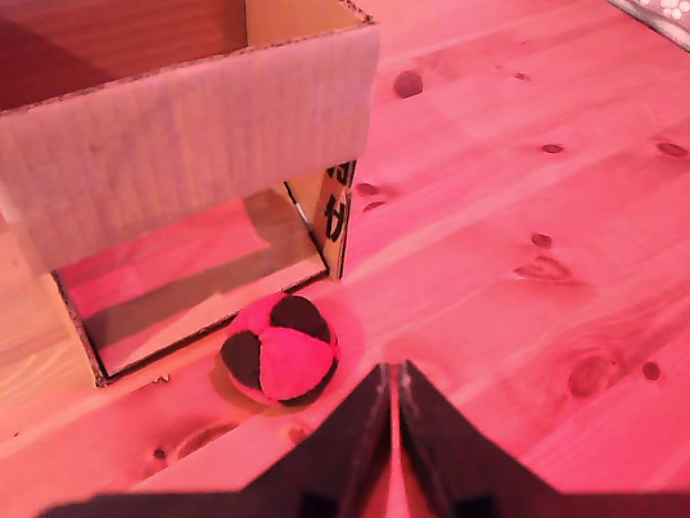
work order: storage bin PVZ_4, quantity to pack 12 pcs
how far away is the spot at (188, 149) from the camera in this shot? I'd say 22.0 cm.
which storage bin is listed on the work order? PVZ_4
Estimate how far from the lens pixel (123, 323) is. 30.9 cm or so.
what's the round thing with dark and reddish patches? a soft stuffed ball
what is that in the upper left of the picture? an open cardboard box
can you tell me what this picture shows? a soft patched ball sits in front of an open cardboard box with a gap at the bottom, on a knotty wooden surface under reddish light, with dark gripper fingers at the bottom edge.
